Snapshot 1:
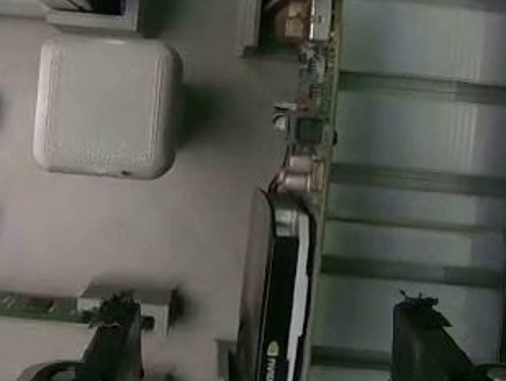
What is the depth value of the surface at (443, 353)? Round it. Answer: 13 cm from the camera.
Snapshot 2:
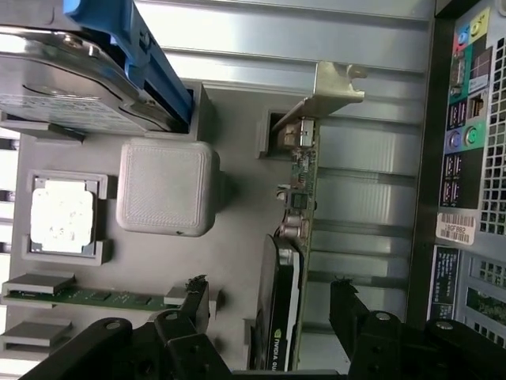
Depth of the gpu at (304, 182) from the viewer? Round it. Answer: Maybe 17 cm.
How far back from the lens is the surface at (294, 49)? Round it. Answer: I'd estimate 24 cm.
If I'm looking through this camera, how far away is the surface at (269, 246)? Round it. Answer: Maybe 19 cm.
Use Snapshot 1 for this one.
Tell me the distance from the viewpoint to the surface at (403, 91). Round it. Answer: 28 cm.
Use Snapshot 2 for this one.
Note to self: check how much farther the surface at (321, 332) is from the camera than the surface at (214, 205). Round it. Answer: The surface at (321, 332) is farther by 14 cm.
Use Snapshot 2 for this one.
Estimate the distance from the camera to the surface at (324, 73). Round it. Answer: It's roughly 11 cm from the lens.
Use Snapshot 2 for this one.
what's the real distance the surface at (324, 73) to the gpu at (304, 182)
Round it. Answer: About 7 cm, straight-line.
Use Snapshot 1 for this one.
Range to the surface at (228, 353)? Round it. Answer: About 27 cm.
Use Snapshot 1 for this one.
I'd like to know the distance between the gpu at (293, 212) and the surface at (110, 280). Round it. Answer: Best guess: 11 cm.
